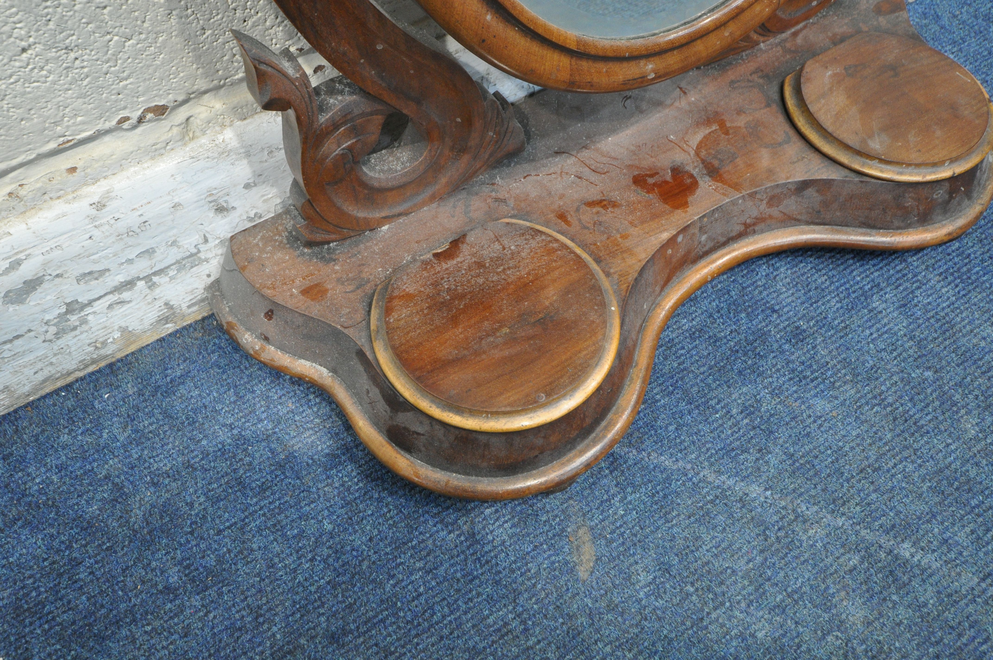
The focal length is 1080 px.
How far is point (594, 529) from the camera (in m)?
0.82
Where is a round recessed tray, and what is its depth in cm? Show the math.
Pixel: (498, 327)
Endpoints: (372, 343), (619, 313)
Apparent span = √((619 − 372)² + (343 − 313)²) = 249 px
Physical span ≈ 17.0 cm
Depth = focal length × physical span / apparent span = 1080 × 17.0 / 249 = 73.7 cm
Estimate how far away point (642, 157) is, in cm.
84.0
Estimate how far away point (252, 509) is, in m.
0.82
